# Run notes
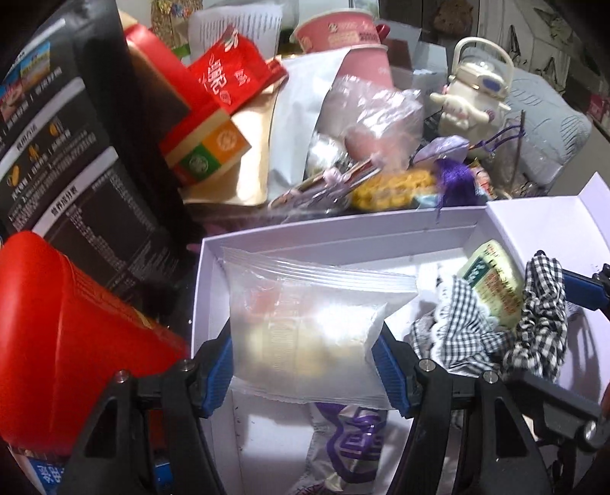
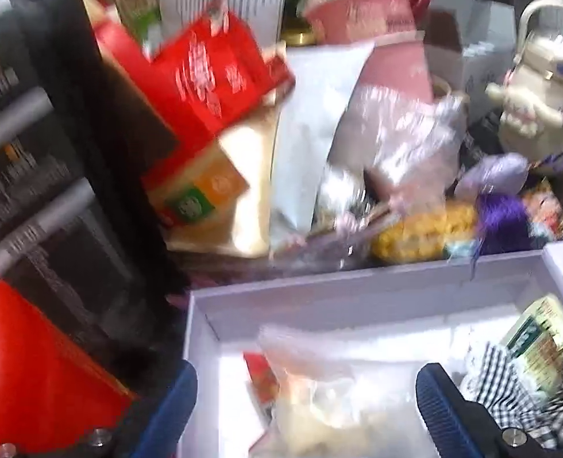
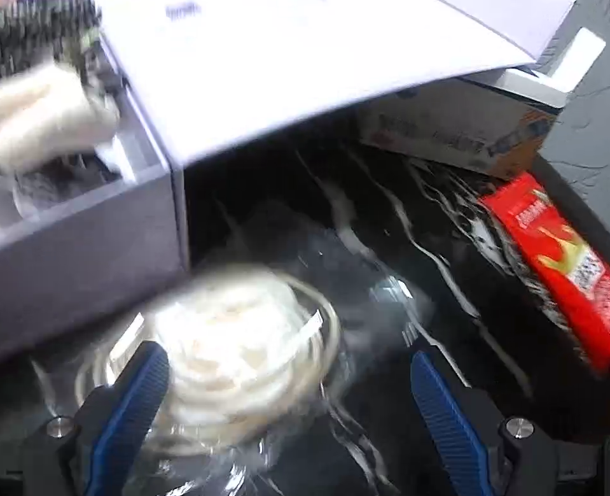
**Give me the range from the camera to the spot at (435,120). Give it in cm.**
20.9

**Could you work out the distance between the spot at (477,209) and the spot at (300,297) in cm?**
12.6

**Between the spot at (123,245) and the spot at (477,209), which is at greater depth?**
spot at (477,209)

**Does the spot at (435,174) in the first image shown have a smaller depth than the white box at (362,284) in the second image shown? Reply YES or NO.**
YES

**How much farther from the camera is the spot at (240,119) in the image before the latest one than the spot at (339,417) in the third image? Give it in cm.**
11.3

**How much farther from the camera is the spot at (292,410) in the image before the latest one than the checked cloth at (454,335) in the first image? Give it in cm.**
3.6

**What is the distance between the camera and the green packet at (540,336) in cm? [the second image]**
16.0

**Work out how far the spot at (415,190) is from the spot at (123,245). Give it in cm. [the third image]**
15.8

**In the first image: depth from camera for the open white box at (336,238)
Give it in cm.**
15.7

